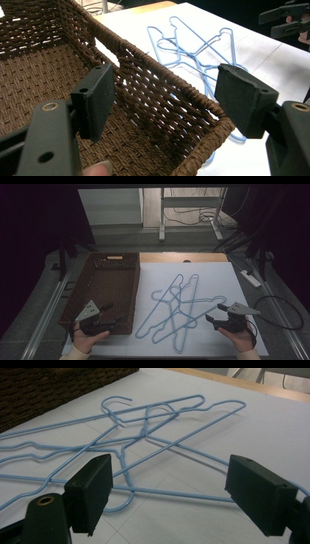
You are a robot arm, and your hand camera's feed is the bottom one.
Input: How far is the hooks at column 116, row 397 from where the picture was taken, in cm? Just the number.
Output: 35.5
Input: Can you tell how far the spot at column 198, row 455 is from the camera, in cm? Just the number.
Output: 22.9
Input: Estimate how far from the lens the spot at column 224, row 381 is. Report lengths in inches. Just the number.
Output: 17.3
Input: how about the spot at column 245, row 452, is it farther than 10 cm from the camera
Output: yes
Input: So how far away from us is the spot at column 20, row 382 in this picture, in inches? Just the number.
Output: 10.7
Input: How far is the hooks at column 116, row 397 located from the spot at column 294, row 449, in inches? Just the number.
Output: 13.2
